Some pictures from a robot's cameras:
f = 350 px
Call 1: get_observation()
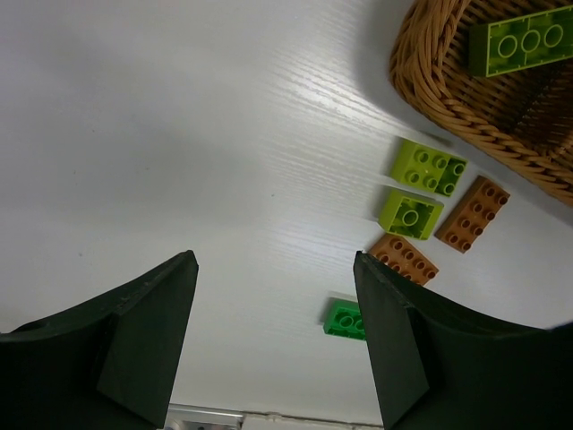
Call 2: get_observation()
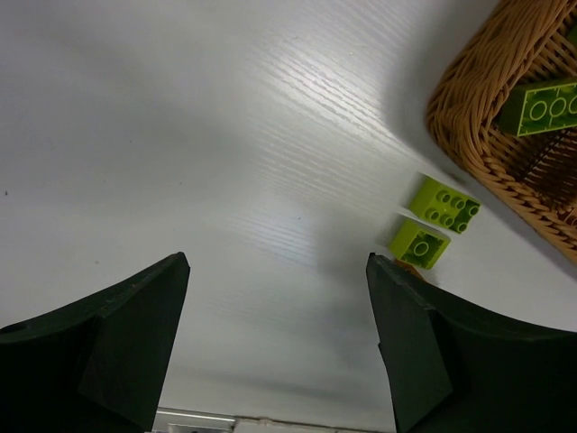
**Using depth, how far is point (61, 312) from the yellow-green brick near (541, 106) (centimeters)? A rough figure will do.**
I get 30 cm.

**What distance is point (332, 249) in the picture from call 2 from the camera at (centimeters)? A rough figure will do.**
30 cm or so.

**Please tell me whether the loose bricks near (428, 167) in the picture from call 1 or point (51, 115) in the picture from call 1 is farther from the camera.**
The loose bricks near (428, 167) in the picture from call 1 sits farther back.

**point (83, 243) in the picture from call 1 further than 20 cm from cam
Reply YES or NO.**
YES

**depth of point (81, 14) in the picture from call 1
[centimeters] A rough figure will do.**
It's roughly 20 cm from the lens.

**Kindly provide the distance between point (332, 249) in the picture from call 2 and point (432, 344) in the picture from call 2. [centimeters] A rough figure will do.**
21 cm or so.

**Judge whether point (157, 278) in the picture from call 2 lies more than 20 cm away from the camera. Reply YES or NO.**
NO

